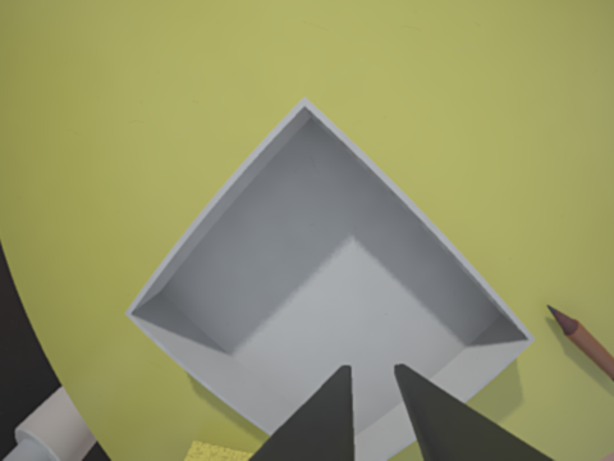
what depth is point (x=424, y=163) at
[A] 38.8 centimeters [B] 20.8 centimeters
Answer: B
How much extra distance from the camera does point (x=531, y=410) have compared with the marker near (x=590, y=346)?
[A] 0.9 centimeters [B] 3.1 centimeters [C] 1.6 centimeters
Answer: B
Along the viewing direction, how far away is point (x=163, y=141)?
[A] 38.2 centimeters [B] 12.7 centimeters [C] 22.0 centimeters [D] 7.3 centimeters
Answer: C
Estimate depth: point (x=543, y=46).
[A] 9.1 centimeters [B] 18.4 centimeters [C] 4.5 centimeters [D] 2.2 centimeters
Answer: B
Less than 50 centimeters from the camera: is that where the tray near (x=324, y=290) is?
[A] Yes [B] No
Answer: A
